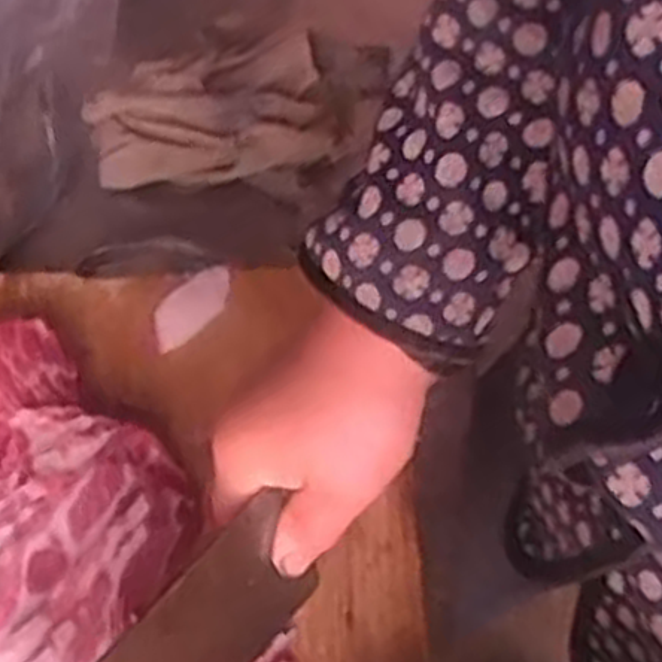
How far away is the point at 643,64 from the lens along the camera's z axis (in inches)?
10.87

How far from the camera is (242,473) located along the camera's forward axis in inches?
17.66

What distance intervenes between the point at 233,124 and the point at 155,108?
4.8 centimetres

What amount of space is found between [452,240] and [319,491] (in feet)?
0.368

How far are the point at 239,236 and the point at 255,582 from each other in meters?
0.251

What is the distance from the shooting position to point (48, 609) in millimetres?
506

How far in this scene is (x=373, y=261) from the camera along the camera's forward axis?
416 mm

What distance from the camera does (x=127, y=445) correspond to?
0.560 meters

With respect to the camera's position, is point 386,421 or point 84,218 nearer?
point 386,421

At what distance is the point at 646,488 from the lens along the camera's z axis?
0.312 m

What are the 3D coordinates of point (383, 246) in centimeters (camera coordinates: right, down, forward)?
(1.9, -3.1, 41.5)

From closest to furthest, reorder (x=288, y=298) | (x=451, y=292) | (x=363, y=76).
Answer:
1. (x=451, y=292)
2. (x=288, y=298)
3. (x=363, y=76)

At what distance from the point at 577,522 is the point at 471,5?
0.205 metres

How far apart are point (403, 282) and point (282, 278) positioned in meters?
0.214

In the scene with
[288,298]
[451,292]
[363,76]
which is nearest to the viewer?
[451,292]

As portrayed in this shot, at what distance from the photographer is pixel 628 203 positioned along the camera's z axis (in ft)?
0.961

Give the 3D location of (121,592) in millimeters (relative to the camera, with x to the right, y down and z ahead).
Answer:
(-99, 123, 523)

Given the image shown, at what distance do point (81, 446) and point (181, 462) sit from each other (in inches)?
2.23

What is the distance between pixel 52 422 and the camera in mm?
561

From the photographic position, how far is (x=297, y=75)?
2.331 feet

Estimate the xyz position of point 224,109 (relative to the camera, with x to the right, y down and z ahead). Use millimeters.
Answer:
(-64, -132, 668)
